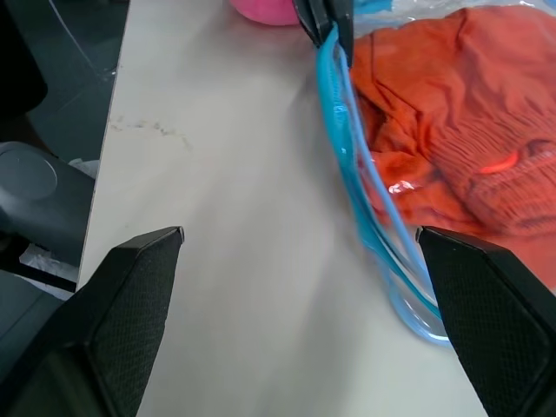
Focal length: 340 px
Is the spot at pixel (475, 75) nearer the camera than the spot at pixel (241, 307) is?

No.

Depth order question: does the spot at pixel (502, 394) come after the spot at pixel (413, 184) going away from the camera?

No.

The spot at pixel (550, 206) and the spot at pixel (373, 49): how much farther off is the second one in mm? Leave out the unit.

51

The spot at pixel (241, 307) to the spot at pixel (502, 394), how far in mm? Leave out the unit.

110

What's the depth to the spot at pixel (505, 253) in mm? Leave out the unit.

71

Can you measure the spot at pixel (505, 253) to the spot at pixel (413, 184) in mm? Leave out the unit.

102

